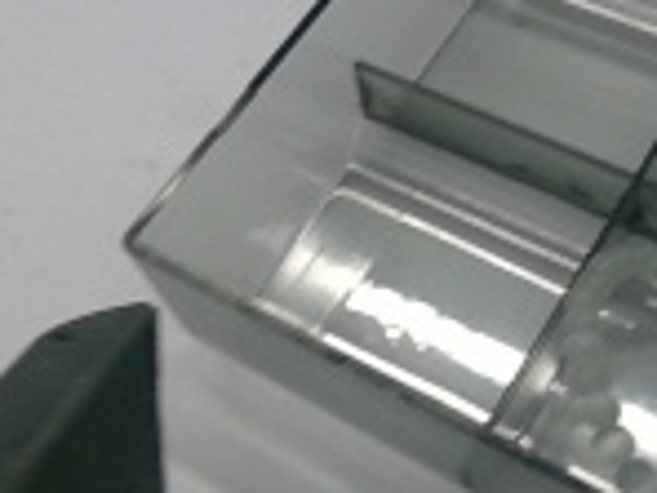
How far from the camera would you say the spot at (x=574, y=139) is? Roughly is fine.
0.21 meters.
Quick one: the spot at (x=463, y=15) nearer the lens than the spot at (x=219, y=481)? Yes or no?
No.
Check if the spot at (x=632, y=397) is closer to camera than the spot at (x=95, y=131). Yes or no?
Yes.
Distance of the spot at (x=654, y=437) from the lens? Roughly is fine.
0.16 meters.
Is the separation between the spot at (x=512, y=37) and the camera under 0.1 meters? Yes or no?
No.
